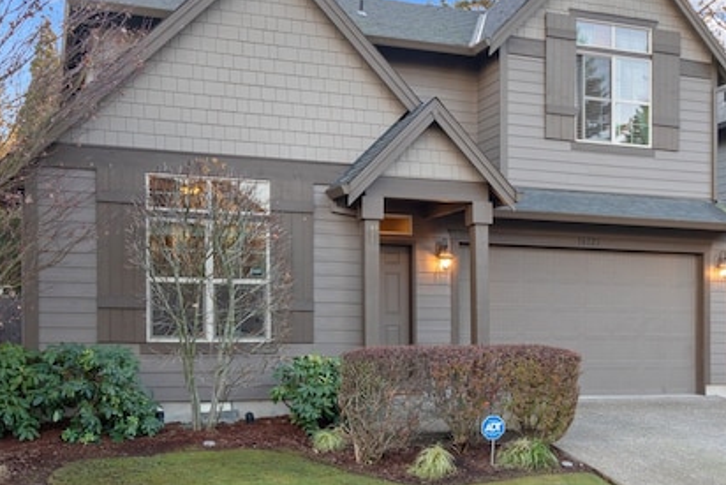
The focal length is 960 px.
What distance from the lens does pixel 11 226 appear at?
9.91 m

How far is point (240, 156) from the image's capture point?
1110 centimetres

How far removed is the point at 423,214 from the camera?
39.3 feet

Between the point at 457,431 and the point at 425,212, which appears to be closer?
the point at 457,431

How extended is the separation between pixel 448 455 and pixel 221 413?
3.07 meters

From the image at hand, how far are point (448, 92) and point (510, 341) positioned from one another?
3655 mm

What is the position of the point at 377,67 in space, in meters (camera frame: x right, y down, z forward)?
(0.18, -2.11, 11.51)

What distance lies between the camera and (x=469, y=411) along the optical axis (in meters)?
8.98

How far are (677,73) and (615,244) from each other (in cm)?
278

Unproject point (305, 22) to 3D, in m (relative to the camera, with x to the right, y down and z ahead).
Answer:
(-0.68, -2.64, 11.44)

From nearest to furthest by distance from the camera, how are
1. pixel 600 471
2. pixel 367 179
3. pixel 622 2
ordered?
pixel 600 471 < pixel 367 179 < pixel 622 2

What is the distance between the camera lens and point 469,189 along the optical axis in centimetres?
1090

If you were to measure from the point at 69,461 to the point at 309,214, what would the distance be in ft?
12.9

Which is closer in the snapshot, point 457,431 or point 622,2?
point 457,431

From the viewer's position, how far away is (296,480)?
8180 millimetres

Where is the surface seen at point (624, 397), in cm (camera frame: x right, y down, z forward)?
(371, 220, 1340)

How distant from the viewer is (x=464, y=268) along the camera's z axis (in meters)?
12.4

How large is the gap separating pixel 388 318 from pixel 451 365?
344 centimetres

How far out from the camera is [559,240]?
1313 centimetres

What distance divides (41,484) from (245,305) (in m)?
3.31

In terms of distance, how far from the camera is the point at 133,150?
10732 mm

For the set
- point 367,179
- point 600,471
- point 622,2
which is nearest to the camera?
point 600,471

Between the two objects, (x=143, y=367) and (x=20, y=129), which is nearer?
(x=20, y=129)
